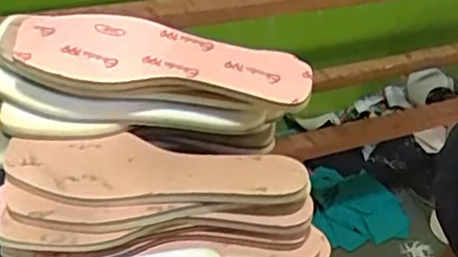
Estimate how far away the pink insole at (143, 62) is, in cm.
52.6
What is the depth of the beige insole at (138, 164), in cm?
51.5
